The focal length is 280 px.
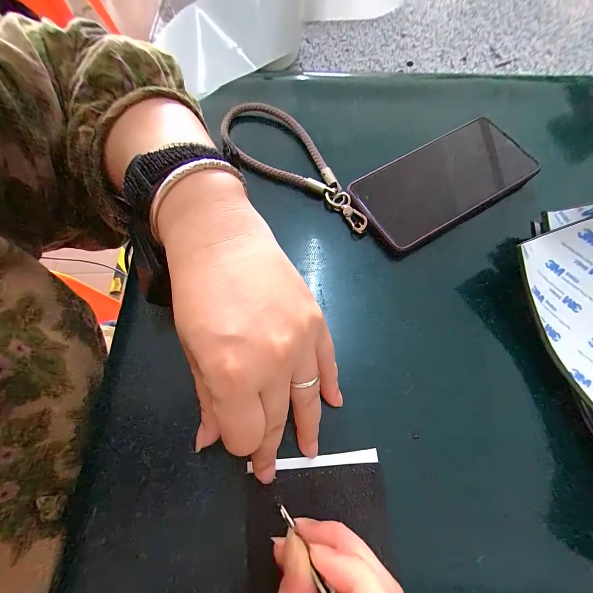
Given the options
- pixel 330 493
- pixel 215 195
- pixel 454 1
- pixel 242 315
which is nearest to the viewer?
pixel 242 315

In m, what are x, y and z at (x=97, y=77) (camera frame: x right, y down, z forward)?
(-0.125, -0.137, 0.176)

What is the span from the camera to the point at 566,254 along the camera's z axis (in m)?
0.204

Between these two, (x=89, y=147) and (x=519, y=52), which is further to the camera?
(x=519, y=52)

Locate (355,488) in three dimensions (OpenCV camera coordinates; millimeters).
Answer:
(38, 123, 179)

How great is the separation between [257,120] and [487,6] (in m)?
0.433

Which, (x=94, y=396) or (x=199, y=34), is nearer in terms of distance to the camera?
(x=94, y=396)

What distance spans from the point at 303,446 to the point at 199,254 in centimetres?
13.5

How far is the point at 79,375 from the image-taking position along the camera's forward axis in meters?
0.199

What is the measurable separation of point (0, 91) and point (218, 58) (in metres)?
0.239

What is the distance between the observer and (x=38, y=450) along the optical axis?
0.587 feet

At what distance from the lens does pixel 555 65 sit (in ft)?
1.233

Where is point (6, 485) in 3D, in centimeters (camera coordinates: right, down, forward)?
(-17.4, 11.3, 16.8)

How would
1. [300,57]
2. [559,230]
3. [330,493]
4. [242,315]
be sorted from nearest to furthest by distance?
1. [242,315]
2. [330,493]
3. [559,230]
4. [300,57]

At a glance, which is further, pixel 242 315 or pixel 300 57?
pixel 300 57

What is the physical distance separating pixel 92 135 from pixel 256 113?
0.521 feet

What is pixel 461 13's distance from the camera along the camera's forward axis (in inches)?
16.53

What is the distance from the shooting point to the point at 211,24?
288 millimetres

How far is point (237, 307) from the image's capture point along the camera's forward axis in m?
0.127

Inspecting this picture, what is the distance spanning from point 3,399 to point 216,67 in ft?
1.274

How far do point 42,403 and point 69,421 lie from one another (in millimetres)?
23

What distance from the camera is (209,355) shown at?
12.2 centimetres

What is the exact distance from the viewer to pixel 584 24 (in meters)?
0.404
